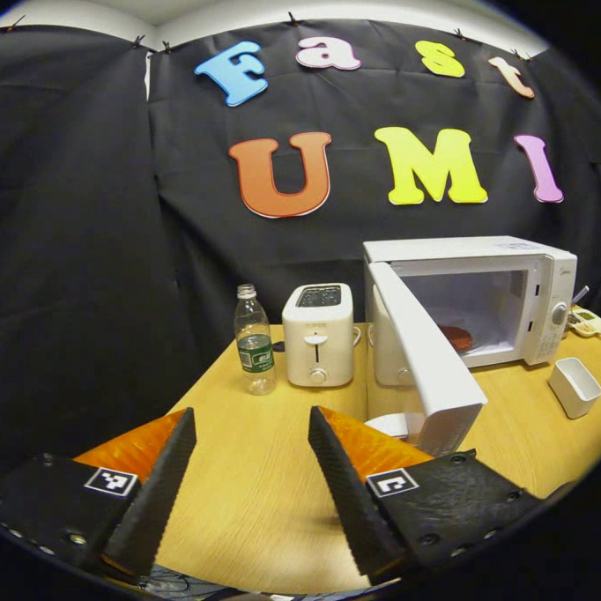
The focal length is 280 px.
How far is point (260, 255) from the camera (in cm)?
83.0
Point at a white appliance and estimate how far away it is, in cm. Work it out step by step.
Position in the image: (320, 304)
Edges: (285, 337), (353, 333)
Size in the image = sqrt((353 - 285)^2 + (337 - 333)^2) = 68 px
True size ≈ 11.2 cm
Distance = focal length * true size / size in the image = 280 * 11.2 / 68 = 46.1 cm
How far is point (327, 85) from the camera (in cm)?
67.2
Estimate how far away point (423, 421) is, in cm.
9.4
